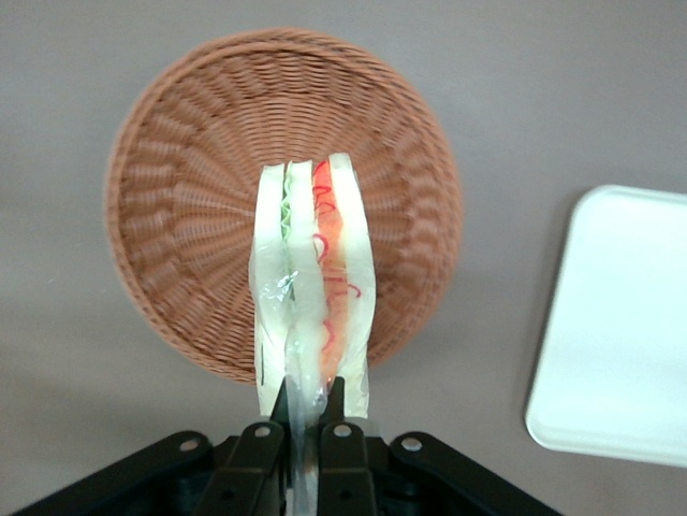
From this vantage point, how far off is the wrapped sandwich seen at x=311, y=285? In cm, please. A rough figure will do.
17cm
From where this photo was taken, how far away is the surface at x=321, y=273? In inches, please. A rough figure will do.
7in
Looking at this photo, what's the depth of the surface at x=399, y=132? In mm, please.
344mm
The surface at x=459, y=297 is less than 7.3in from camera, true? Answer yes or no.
no
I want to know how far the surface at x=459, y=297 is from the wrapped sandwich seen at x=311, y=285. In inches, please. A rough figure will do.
11in
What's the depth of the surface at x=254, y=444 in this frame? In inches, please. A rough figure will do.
4in
